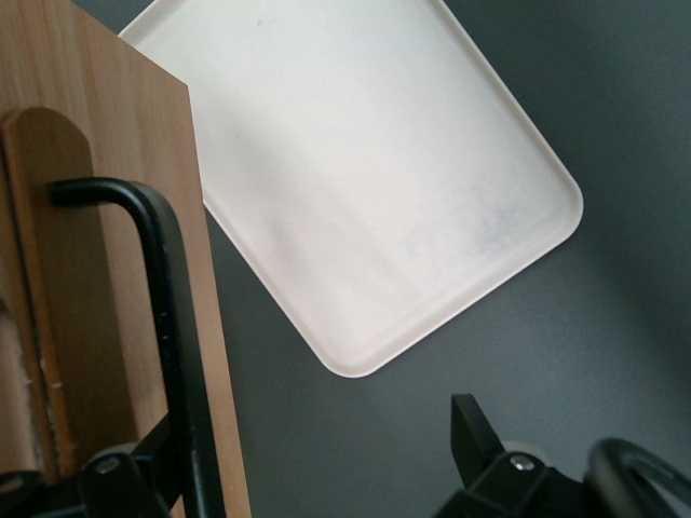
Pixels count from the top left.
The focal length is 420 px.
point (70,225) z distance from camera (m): 0.125
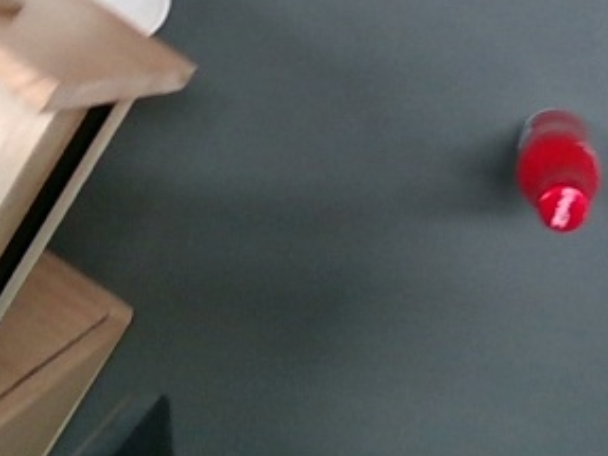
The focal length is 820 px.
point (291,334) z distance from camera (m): 0.702
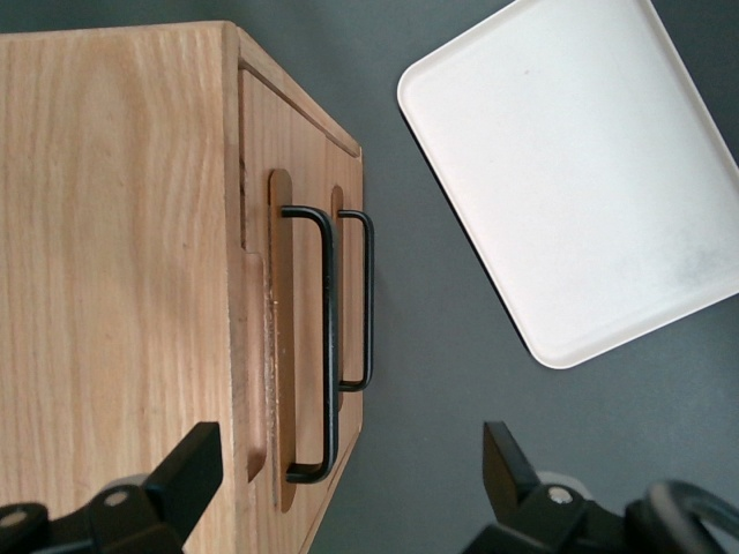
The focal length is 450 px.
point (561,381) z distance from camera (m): 0.510
